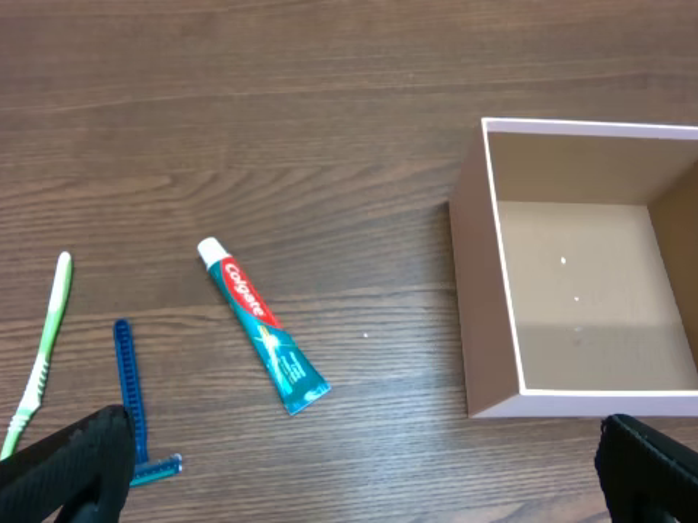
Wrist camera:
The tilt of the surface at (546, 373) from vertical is 89 degrees.
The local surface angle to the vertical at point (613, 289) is 90 degrees.
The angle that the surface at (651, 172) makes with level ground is 88 degrees.
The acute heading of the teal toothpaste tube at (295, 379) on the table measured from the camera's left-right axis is 56 degrees.
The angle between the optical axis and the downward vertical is 26 degrees.
